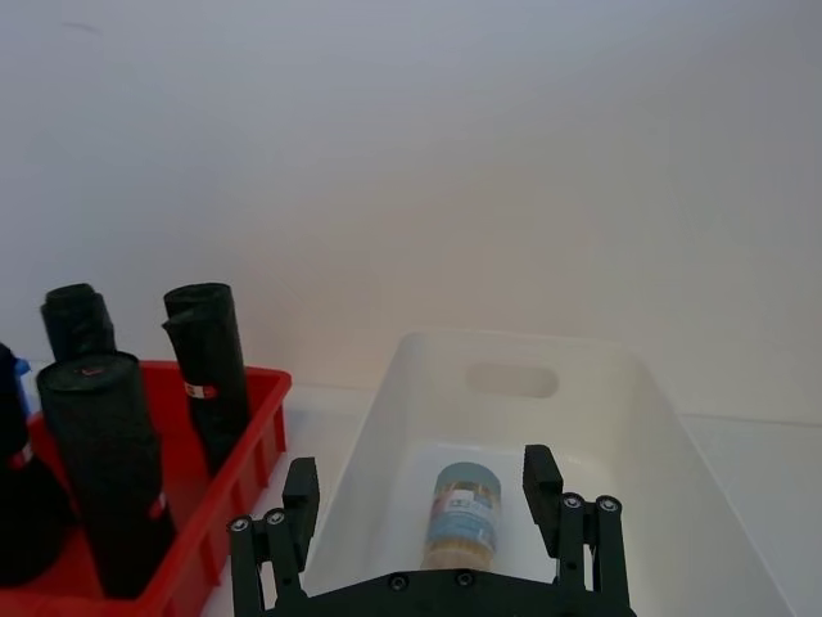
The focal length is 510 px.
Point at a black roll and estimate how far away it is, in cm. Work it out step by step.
Pixel: (201, 327)
Opposite edges: (187, 382), (244, 373)
Apparent size = √((244 - 187)² + (382 - 373)²) = 58 px
Actual size ≈ 4.1 cm
Distance from the camera = focal length × actual size / apparent size = 510 × 4.1 / 58 = 36.1 cm
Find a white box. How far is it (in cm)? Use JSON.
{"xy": [464, 395], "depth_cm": 44.4}
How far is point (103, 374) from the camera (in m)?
0.26
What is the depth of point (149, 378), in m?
0.46
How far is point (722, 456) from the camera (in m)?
0.46
